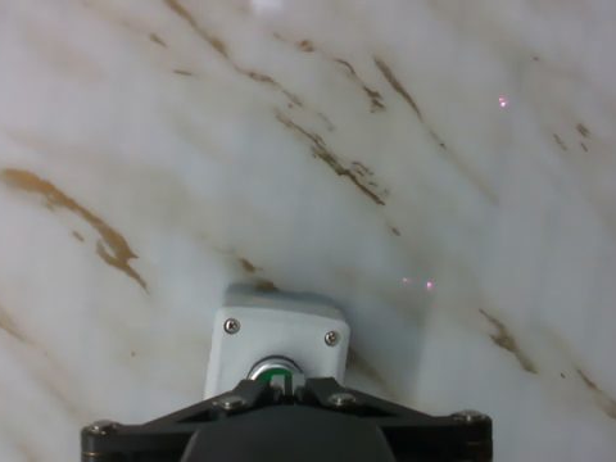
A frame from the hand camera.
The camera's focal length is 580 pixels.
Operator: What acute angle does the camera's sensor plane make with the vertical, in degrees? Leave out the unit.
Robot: 83
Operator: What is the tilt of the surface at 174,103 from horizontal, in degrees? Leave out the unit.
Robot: 0
